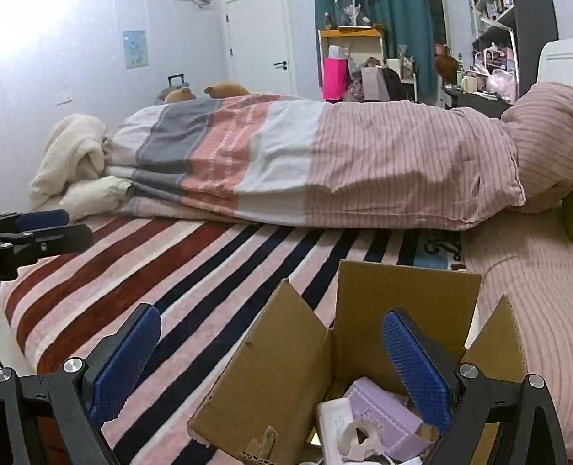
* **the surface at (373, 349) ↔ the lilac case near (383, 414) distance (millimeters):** 68
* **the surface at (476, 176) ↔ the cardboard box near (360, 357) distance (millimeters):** 359
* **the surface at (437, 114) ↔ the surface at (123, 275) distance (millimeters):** 708
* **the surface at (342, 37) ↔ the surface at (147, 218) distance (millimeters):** 2601
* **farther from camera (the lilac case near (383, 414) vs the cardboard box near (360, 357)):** cardboard box
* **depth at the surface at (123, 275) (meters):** 0.488
